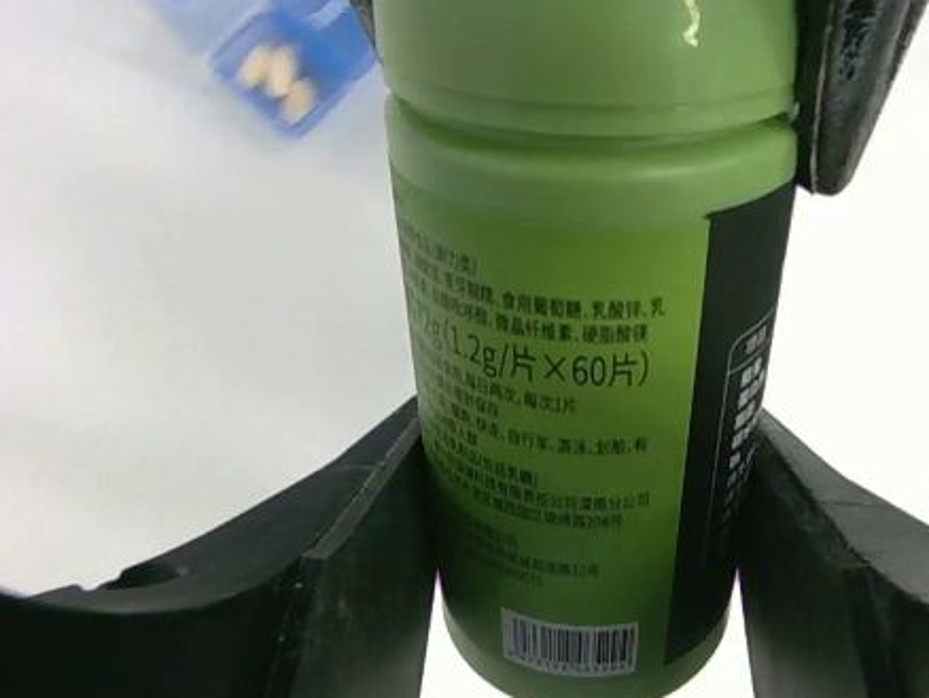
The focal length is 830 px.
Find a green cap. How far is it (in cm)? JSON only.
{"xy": [544, 5], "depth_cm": 7.1}
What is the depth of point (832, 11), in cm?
7.6
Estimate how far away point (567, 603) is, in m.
0.108
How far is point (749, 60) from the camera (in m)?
0.077
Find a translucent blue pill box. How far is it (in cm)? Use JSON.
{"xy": [289, 51], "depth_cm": 30.0}
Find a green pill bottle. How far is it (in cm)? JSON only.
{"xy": [586, 41], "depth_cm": 7.2}
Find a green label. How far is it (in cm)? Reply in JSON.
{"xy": [554, 334], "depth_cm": 8.8}
